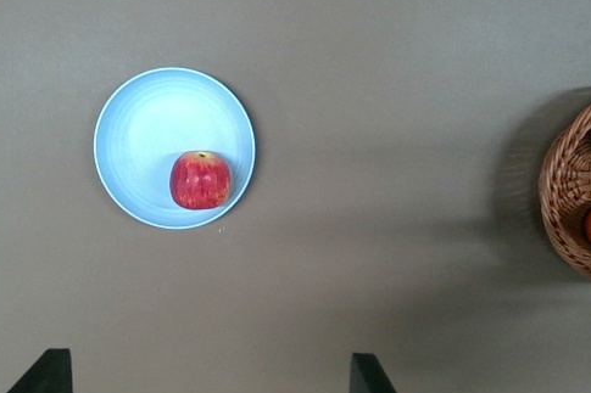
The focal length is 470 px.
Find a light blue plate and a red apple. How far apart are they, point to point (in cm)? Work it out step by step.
Light blue plate: at (166, 112), depth ≈ 58.9 cm
Red apple: at (201, 172), depth ≈ 54.4 cm
Offset across the image ≈ 9.1 cm
Depth offset = 58.9 - 54.4 = 4.5 cm
Straight-line distance = √(offset across the image² + depth offset²) = √(9.1² + 4.5²) = 10.2 cm
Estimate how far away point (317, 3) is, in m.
0.561
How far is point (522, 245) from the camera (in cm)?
61.4
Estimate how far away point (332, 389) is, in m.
0.666
